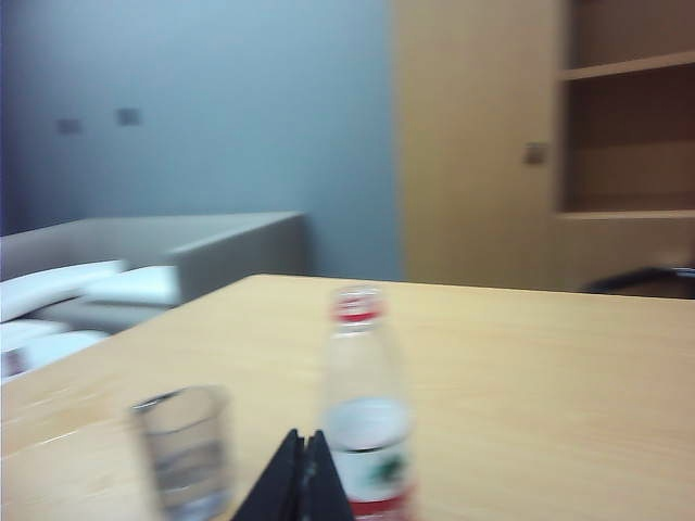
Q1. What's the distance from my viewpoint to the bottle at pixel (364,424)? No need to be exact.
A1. ~334 millimetres

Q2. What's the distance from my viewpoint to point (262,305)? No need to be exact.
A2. ~1058 millimetres

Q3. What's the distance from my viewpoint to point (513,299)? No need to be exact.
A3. ~938 millimetres

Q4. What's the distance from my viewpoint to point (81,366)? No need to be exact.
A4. ~850 millimetres

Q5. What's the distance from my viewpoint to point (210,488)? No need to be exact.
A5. ~445 millimetres

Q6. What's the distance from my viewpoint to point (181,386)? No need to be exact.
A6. ~730 millimetres

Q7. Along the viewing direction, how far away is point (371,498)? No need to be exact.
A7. ~339 millimetres

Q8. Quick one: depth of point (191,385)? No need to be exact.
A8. ~731 millimetres

